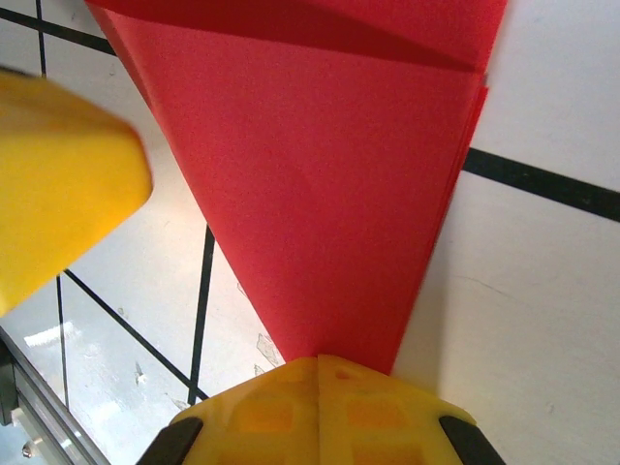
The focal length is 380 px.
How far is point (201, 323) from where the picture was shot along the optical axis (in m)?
0.120

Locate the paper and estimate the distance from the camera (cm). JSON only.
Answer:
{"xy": [320, 165], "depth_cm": 7.6}

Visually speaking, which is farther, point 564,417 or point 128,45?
point 128,45

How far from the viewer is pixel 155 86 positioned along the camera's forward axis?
0.099 m

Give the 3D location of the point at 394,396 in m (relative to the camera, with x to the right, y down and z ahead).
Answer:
(0.016, 0.030, 0.070)

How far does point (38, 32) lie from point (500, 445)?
7.49 inches

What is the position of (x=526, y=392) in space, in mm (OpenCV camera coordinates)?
(38, 28, 67)

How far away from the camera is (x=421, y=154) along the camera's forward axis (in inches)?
2.60

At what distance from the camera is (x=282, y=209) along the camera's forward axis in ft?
0.279

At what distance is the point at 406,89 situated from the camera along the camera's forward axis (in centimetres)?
6.4

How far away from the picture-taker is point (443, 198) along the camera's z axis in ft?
0.220

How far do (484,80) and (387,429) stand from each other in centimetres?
5.8

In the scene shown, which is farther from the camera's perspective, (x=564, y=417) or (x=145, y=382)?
(x=145, y=382)

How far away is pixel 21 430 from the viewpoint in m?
0.276

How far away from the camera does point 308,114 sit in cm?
7.5

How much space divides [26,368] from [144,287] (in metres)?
0.184

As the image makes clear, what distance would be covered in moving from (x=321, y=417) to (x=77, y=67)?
137 millimetres

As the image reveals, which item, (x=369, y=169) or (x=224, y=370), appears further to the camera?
(x=224, y=370)
